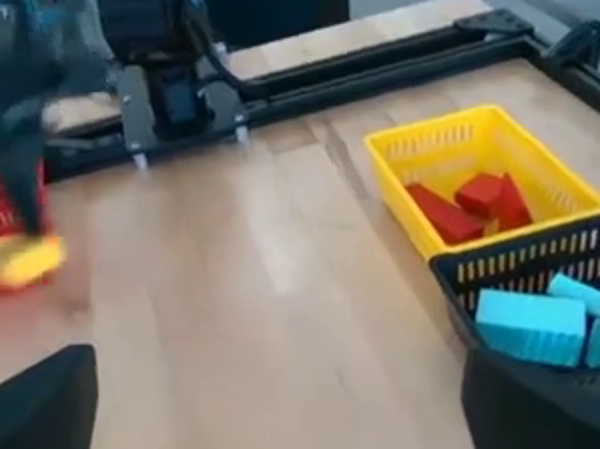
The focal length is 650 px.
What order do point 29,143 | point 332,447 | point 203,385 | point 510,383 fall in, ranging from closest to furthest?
point 510,383 < point 29,143 < point 332,447 < point 203,385

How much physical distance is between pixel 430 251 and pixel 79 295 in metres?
0.276

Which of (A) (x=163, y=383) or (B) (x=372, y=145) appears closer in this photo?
(A) (x=163, y=383)

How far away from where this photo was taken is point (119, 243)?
0.559 metres

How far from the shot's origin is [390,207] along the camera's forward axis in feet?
1.771

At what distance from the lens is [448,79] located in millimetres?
718

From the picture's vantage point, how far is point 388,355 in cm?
43.6

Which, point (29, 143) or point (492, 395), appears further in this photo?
point (29, 143)

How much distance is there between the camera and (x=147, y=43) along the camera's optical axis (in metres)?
0.606

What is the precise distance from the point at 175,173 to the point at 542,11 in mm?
2598

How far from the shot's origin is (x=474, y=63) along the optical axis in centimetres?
72.2

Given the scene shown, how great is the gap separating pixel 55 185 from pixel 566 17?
2.606m

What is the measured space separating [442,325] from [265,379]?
0.126m

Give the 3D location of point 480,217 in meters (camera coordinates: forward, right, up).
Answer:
(0.512, 0.134, 0.004)

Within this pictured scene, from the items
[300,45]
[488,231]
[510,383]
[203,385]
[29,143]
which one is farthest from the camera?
[300,45]

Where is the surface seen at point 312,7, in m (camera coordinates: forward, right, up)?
(2.577, 0.036, 0.831)

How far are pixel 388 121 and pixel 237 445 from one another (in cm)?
38.3

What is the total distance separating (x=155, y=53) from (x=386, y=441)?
423 millimetres

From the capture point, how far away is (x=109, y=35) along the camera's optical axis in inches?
23.23

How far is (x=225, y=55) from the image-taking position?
80.7 cm

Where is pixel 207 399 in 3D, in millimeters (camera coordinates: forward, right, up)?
(420, -62, -117)

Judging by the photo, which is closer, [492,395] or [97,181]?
[492,395]

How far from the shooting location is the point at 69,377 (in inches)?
3.52
